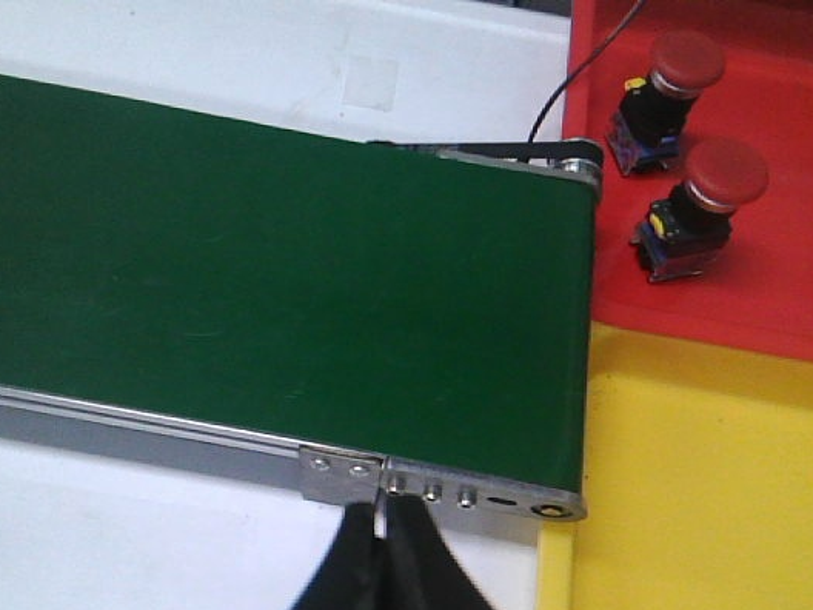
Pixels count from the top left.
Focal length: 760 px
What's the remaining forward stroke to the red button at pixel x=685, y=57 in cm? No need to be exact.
32

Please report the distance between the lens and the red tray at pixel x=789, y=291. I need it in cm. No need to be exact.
42

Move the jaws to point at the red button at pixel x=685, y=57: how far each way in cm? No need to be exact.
right: 15 and up: 7

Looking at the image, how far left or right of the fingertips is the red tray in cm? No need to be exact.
right: 22

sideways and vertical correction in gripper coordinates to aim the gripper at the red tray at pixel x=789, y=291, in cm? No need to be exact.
right: 22 and down: 5

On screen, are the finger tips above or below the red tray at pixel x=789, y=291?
below

